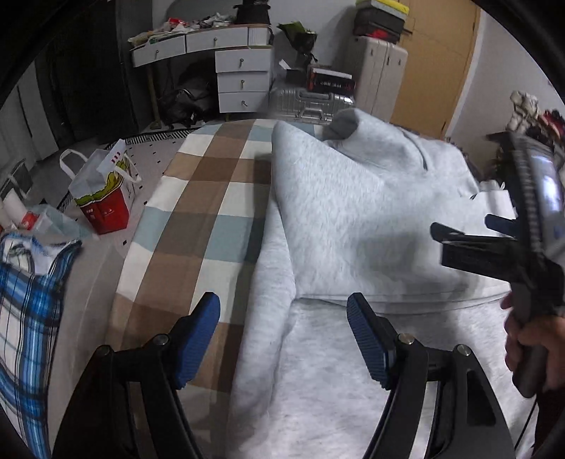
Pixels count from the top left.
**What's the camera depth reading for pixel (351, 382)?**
14.0 cm

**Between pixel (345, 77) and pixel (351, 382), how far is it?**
118.5 cm

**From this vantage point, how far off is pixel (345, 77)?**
82.9 cm

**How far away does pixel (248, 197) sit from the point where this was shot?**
24.7 cm

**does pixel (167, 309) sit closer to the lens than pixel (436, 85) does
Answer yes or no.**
Yes

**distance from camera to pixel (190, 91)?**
111.1 cm

